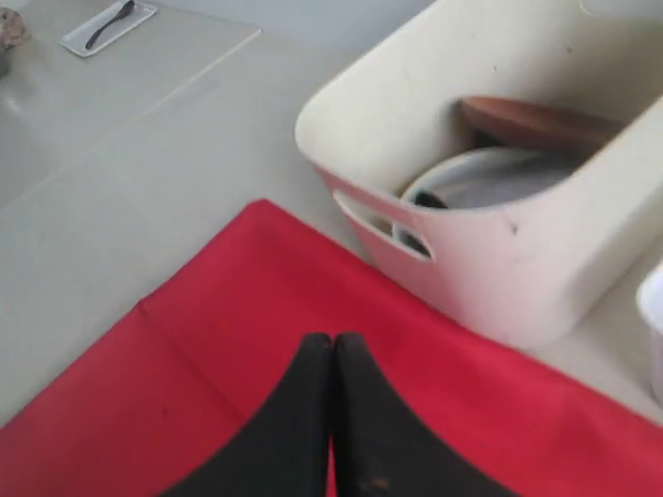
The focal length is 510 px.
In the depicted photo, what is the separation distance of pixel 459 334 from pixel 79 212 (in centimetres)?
49.9

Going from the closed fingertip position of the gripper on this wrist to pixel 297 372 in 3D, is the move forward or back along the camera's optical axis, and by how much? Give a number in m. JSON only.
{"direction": "back", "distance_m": 0.025}

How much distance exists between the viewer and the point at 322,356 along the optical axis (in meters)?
0.102

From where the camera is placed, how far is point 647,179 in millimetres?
257

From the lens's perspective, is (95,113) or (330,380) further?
(95,113)

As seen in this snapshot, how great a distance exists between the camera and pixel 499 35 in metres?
0.390

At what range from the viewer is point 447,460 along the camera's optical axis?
0.069 m

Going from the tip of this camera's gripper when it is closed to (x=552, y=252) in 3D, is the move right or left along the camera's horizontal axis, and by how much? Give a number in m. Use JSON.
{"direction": "right", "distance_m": 0.103}

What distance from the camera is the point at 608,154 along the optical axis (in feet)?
0.687

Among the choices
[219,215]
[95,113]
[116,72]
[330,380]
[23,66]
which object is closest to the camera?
[330,380]

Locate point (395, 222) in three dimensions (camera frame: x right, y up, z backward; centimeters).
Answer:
(3.3, 0.3, -25.7)

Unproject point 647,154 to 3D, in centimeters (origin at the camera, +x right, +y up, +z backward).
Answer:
(14.7, 3.4, -23.8)

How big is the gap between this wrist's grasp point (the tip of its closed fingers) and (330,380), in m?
0.024

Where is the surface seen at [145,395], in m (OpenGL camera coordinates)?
(-0.138, -0.125, -0.386)

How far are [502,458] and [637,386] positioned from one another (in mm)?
83

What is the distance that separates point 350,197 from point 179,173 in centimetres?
36.7

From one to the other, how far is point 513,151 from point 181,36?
2.354 ft

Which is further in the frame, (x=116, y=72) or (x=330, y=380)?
(x=116, y=72)

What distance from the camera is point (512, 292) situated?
0.257 m

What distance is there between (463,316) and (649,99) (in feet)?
0.728

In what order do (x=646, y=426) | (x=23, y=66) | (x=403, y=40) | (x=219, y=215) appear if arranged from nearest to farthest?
1. (x=646, y=426)
2. (x=403, y=40)
3. (x=219, y=215)
4. (x=23, y=66)

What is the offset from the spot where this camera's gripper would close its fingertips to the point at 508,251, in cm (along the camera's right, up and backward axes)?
(8.1, 2.2, -11.0)

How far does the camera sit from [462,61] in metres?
0.382

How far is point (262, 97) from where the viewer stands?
0.653m

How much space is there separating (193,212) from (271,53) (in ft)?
0.999

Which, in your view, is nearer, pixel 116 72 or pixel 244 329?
pixel 244 329

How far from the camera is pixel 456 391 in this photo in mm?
298
